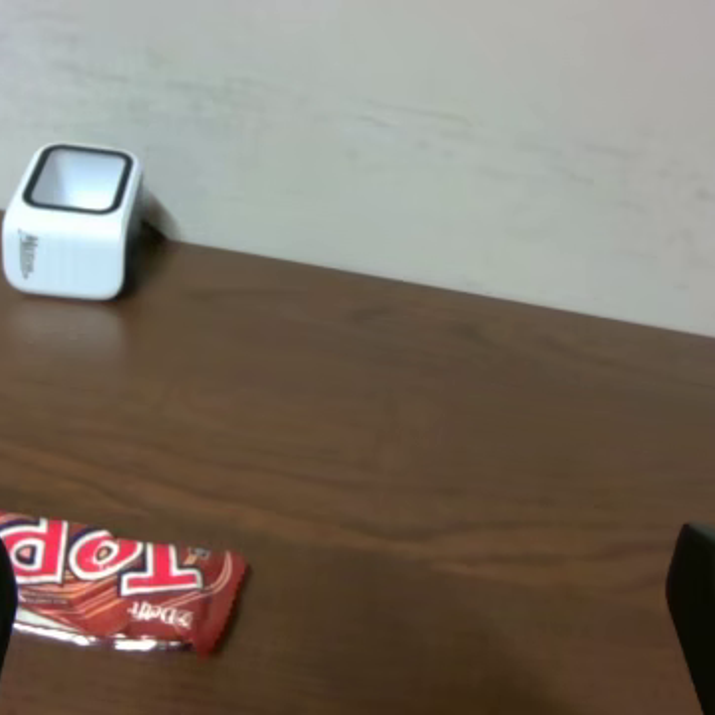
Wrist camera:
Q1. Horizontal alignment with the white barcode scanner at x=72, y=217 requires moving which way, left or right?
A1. left

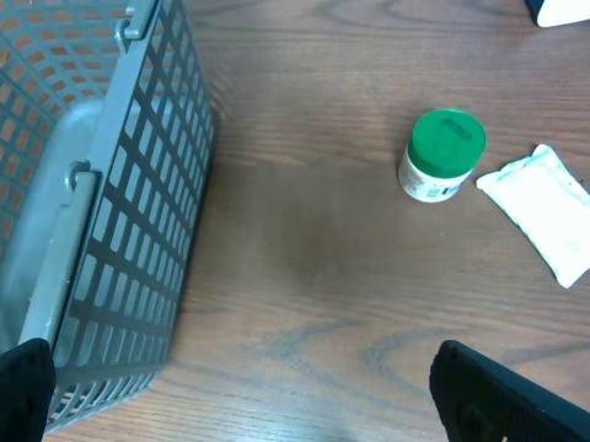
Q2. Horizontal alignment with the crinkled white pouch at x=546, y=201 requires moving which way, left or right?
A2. right

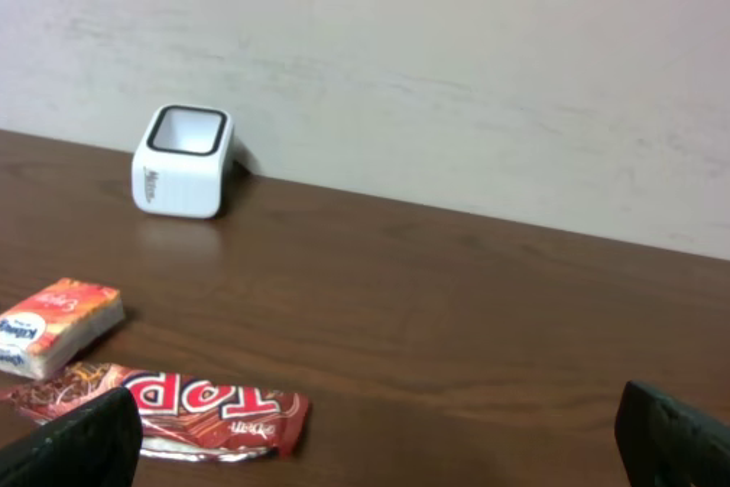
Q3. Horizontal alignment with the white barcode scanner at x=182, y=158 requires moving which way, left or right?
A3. left

